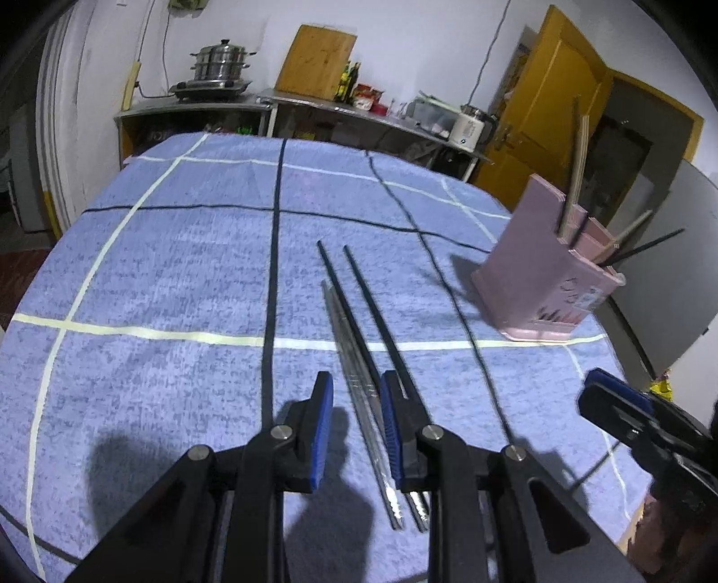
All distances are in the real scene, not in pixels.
Can you estimate how far the spot at pixel (423,393) is from the spot at pixel (485,169)?
158.7 centimetres.
Depth reading at the spot at pixel (514,334)?
24.2 centimetres.
How much more depth does the spot at pixel (379,74) have than the spot at pixel (248,389)?
97.8 centimetres.
i need the depth for the spot at pixel (423,393)
17.6 centimetres.
Does the spot at pixel (132,348) or the spot at pixel (485,169) sit farther from the camera?
The spot at pixel (485,169).
Checking: how far is the spot at pixel (548,170) from my camera right now?
134.0 centimetres.
Between the spot at pixel (379,74) and the spot at pixel (132,348), what's the distance?
168.0 centimetres.
